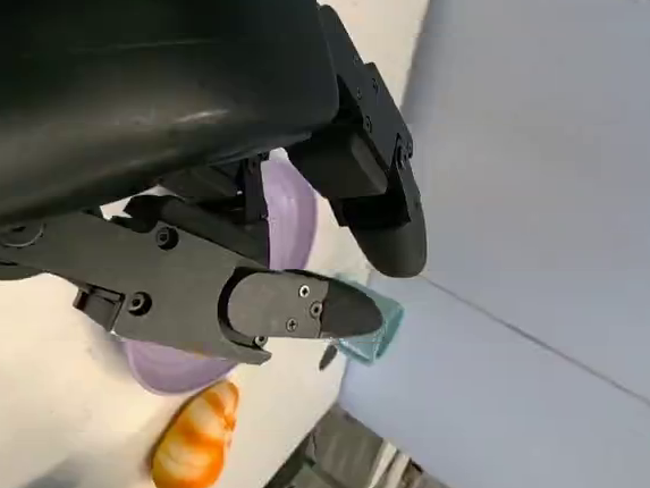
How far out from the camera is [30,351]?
24.6 centimetres

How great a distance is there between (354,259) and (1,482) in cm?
41.3

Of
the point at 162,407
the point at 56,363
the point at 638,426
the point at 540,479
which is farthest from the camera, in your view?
the point at 540,479

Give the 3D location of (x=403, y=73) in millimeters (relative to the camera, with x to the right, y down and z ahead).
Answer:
(85, -187, 480)

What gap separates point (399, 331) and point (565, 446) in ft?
0.871

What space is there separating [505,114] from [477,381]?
0.374m

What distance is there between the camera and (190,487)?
1.259 ft

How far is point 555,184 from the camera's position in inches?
17.99

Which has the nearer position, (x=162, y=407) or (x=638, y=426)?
(x=162, y=407)

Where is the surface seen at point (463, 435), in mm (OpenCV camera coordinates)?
(213, 295, 680)

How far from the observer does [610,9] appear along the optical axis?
370mm

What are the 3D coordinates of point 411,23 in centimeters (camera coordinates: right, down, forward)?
(8.7, -22.4, 44.2)

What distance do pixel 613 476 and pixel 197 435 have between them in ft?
1.711

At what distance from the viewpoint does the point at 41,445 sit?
28.2 cm

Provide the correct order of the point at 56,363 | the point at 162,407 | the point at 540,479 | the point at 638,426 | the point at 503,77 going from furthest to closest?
the point at 540,479
the point at 638,426
the point at 503,77
the point at 162,407
the point at 56,363

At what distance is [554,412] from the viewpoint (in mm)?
570

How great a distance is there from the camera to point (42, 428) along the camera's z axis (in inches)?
10.88

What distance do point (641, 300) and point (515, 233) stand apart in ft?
0.472

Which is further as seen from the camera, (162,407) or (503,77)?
(503,77)

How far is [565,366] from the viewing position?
534 millimetres

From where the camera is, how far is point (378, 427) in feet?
2.612

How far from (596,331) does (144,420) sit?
1.552 ft

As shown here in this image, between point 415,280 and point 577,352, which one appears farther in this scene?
point 415,280
